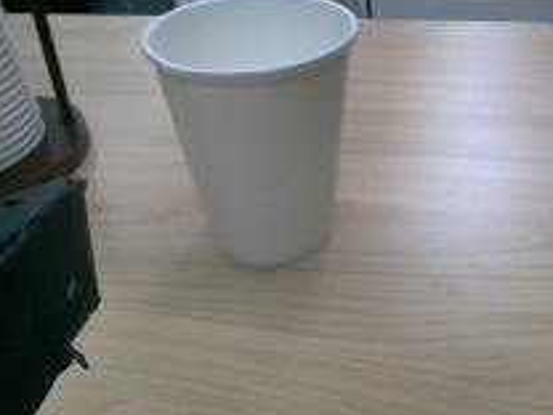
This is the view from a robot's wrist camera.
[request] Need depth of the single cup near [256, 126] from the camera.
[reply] Approx. 18.6 cm
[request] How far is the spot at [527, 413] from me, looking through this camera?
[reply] Approx. 17.5 cm
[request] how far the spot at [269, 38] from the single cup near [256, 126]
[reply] Approx. 6.8 cm
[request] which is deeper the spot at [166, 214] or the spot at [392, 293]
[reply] The spot at [166, 214]
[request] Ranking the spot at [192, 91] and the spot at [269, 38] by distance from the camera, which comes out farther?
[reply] The spot at [269, 38]
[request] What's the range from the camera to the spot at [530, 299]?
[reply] Approx. 20.9 cm
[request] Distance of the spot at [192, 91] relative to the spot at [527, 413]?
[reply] Approx. 14.3 cm
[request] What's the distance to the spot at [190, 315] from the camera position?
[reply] Approx. 22.0 cm
